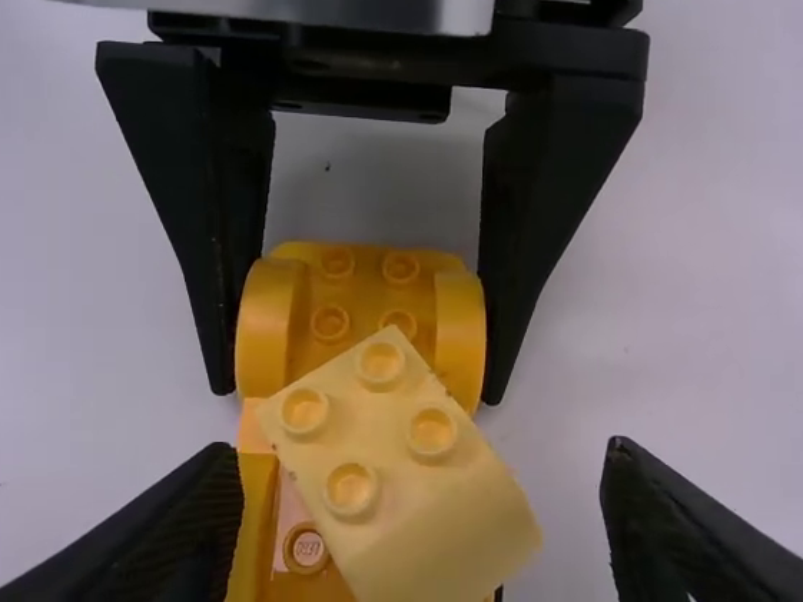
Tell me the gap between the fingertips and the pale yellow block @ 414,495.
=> 4 millimeters
